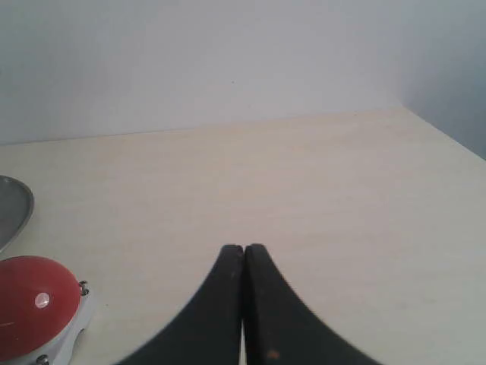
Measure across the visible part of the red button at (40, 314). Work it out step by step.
True span ≈ 7.0 cm
Endpoints: (40, 257), (40, 346)
Span in the image = 346 − 257 = 89 px
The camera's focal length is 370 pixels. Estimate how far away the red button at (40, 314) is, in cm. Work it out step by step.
Distance from the camera = focal length × true span ÷ span in the image = 370 × 7.0 ÷ 89 = 29.1 cm
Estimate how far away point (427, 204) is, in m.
0.477
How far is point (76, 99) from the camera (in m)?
0.633
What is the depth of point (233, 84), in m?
0.658
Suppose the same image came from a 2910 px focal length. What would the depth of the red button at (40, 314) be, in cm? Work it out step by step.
Distance from the camera = focal length × true span ÷ span in the image = 2910 × 7.0 ÷ 89 = 228.9 cm
